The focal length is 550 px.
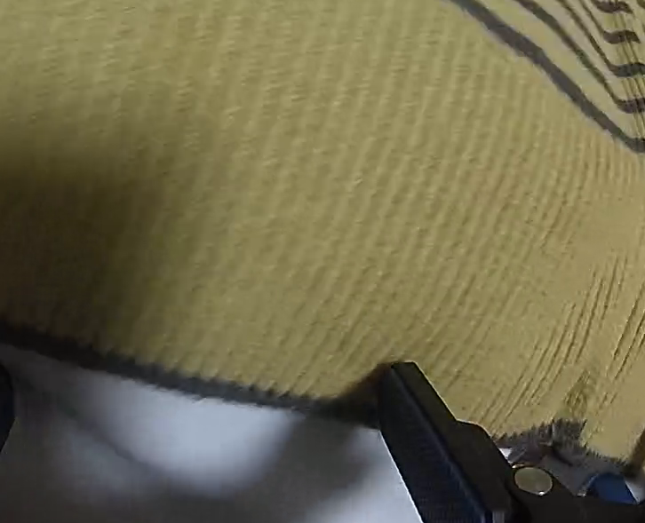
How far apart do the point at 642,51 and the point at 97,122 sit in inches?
7.14

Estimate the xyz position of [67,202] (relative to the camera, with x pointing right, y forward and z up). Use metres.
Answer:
(-0.041, 0.081, 0.009)

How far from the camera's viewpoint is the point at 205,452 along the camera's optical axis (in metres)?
0.108

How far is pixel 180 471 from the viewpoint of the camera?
10.9 centimetres

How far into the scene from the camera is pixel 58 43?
2.80 inches

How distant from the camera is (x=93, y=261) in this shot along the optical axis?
86 millimetres

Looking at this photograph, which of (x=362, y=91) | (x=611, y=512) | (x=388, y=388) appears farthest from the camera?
(x=388, y=388)

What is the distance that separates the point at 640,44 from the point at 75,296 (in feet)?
0.636

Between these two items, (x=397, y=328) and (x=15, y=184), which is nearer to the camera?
(x=15, y=184)

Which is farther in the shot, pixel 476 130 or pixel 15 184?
pixel 476 130

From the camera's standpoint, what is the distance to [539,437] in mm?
159

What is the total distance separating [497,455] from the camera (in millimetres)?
89

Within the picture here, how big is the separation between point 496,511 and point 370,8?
0.087 m

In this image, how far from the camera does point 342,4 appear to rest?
0.090 metres

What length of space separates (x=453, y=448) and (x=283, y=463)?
0.042 meters

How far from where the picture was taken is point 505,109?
0.114 meters

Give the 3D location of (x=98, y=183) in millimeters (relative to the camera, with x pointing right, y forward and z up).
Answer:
(-36, 82, 12)

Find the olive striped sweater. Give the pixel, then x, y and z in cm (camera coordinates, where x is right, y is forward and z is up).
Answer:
(116, 50), at (-3.1, 7.5, 3.3)
